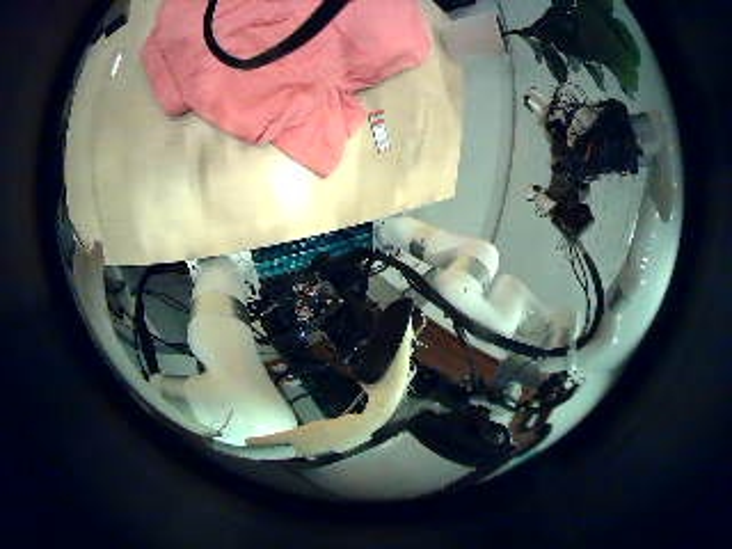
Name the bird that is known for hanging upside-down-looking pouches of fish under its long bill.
The pelican
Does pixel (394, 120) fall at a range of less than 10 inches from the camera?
no
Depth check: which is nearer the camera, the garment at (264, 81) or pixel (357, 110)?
the garment at (264, 81)
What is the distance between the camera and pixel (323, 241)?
15.9 inches
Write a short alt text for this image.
Fisheye view of pink fabric on a pale table beside white robotic arms and tangled cables.
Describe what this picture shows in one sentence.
A fisheye view shows a crumpled pink cloth on a pale tabletop, with white robot arm parts, black cables and dark equipment below it and a green leafy plant at the upper right.
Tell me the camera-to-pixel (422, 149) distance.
19.3 inches
